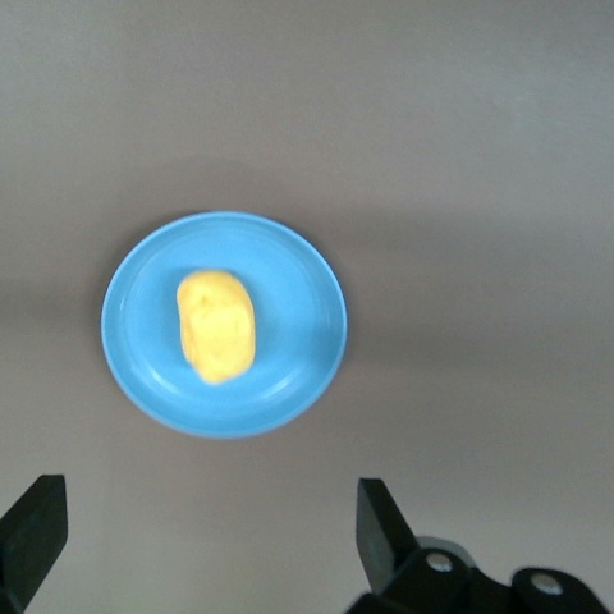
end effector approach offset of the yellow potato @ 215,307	211 millimeters.
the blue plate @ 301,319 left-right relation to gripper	Right.
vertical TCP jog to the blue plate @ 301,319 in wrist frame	Up 22 millimeters.
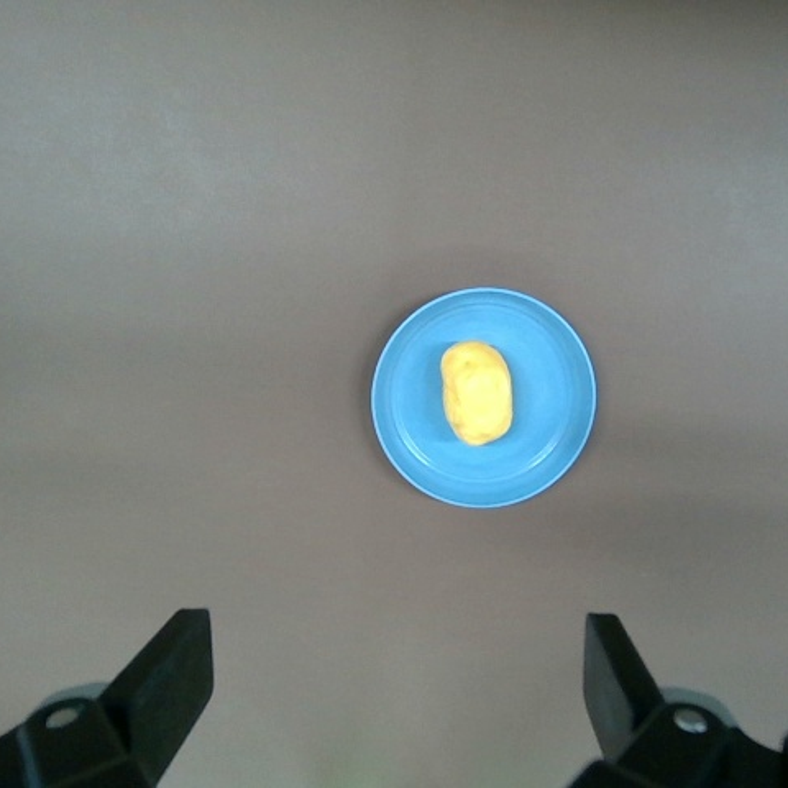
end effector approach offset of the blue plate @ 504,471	420 millimeters.
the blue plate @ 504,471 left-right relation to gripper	Right.
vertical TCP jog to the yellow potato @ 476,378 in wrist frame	Up 32 millimeters.
